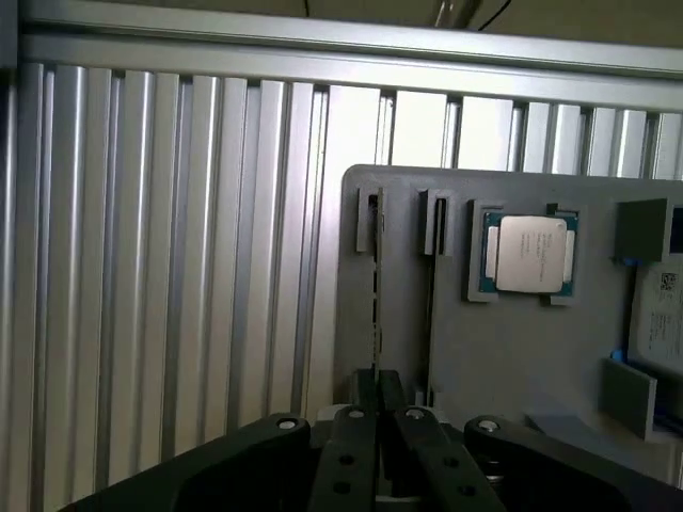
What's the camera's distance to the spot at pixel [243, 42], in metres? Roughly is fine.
0.25 metres
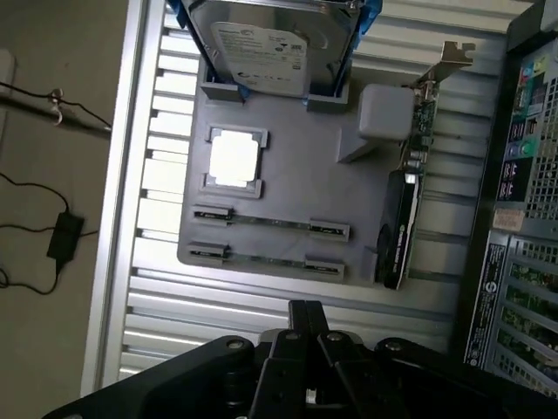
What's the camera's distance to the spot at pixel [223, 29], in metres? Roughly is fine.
0.21 metres
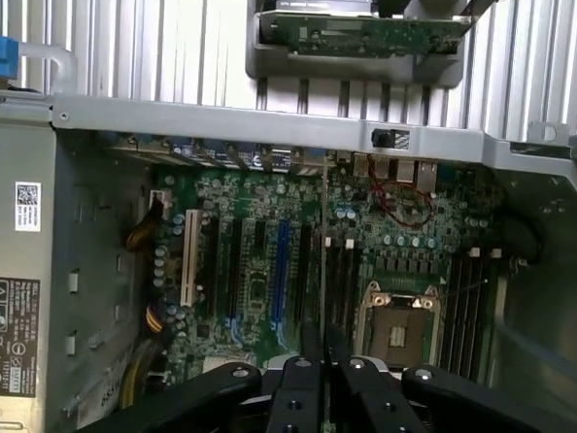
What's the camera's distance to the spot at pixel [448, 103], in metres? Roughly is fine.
0.37 metres
